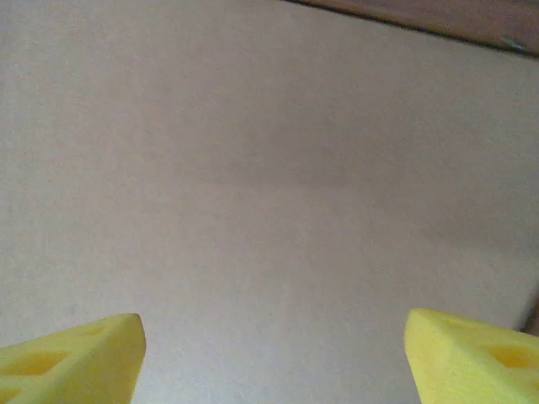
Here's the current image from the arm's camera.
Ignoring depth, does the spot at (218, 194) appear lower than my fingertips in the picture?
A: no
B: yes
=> A
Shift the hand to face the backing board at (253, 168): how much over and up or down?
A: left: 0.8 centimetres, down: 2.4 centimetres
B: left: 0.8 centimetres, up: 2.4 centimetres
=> B
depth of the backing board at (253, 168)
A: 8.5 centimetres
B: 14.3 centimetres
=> B
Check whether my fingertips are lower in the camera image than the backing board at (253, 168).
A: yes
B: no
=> A
